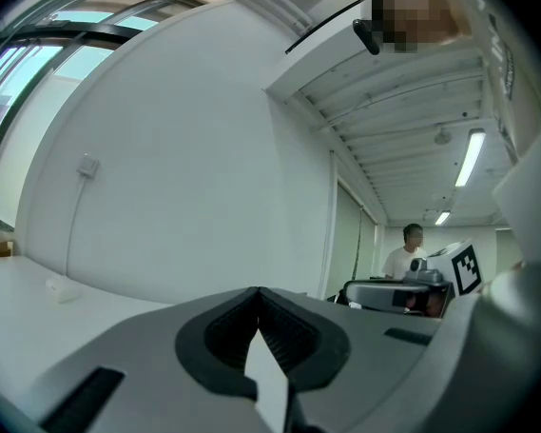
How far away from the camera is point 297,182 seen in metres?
1.23

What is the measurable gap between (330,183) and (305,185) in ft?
1.83

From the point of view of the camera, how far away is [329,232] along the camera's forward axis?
155.3 cm

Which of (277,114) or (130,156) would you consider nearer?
(130,156)

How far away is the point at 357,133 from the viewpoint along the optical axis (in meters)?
1.61

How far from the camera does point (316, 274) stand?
4.557 feet

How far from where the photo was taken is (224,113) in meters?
0.80

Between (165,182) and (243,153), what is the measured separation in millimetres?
509

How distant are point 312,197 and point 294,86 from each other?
102.4 centimetres

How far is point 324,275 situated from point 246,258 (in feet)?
3.30

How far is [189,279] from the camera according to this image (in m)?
0.63

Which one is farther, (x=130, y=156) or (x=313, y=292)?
(x=313, y=292)

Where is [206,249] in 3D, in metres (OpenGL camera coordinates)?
(-0.336, -0.177, -0.704)

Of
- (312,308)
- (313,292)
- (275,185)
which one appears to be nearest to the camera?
(312,308)

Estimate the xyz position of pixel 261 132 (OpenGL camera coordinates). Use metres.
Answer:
(-0.057, 0.633, -0.994)

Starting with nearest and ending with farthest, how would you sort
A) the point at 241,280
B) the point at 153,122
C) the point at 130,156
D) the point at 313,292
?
the point at 130,156 < the point at 153,122 < the point at 241,280 < the point at 313,292

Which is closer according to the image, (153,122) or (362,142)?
(153,122)

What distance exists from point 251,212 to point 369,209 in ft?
11.46

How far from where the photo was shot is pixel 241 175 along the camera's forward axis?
0.86m

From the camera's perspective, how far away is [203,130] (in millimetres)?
709

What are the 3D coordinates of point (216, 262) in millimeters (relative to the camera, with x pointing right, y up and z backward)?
(-296, -252, -733)

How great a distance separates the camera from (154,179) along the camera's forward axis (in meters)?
0.55

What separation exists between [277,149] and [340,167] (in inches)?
54.39
